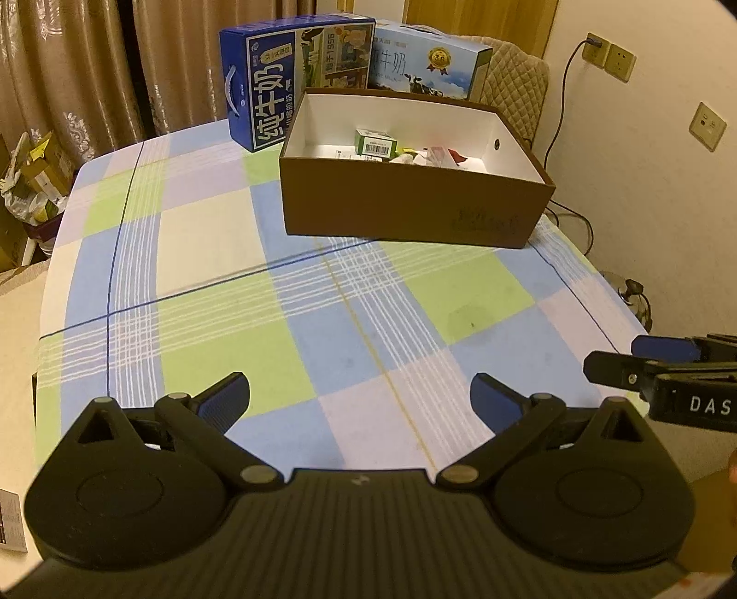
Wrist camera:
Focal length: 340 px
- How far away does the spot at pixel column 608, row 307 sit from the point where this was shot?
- About 16.0in.
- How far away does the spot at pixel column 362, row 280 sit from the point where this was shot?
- About 16.1in.
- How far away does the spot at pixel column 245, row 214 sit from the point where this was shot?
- About 18.2in.
